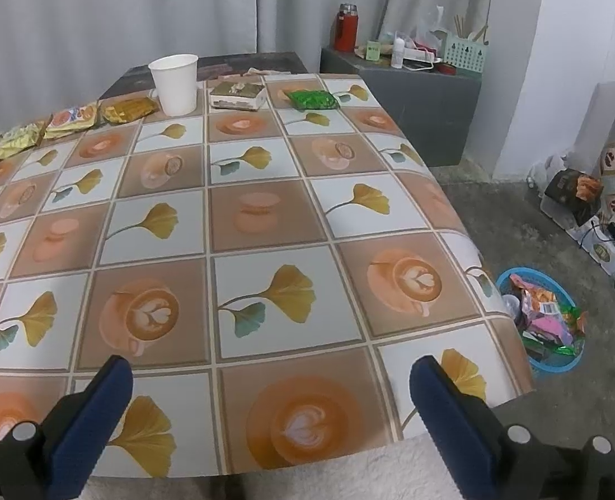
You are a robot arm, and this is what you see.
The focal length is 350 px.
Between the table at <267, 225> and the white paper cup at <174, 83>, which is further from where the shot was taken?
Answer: the white paper cup
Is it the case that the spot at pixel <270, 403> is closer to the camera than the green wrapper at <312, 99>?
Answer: yes
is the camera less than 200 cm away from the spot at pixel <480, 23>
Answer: yes
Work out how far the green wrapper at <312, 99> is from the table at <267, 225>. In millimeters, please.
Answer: 260 mm
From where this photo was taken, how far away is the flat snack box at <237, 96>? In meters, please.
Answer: 0.437 m
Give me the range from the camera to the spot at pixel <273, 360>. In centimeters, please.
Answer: 17.9 cm
